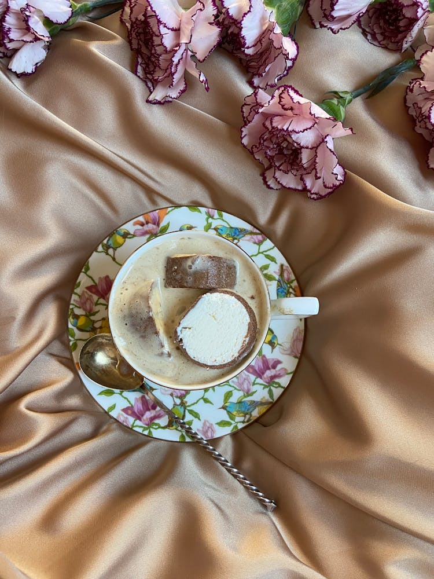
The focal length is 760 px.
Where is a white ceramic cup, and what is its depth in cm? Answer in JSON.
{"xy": [158, 270], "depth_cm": 45.4}
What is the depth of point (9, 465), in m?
0.454
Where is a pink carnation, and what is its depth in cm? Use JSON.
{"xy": [293, 141], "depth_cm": 43.2}
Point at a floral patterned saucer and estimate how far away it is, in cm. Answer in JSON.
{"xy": [210, 400], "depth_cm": 47.2}
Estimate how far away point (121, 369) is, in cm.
46.3
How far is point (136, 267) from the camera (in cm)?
45.4
